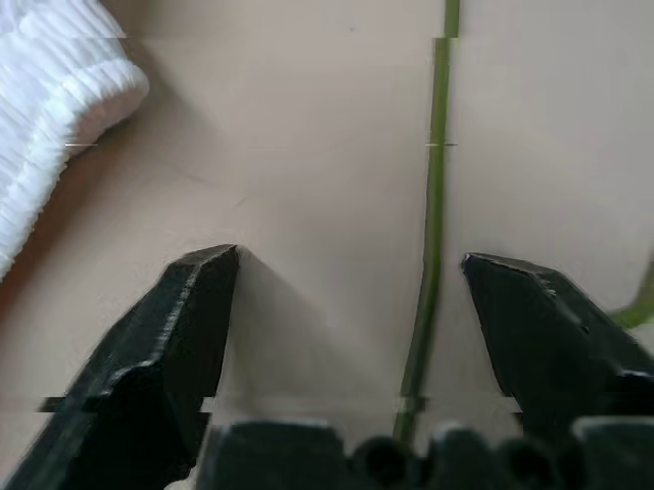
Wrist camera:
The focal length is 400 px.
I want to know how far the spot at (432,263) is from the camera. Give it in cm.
Approximately 10.1 centimeters
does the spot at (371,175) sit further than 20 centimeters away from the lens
No
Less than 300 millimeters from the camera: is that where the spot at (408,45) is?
Yes
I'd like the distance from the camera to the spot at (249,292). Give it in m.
Approximately 0.102 meters
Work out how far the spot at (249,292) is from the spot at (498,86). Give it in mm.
Approximately 87 millimeters
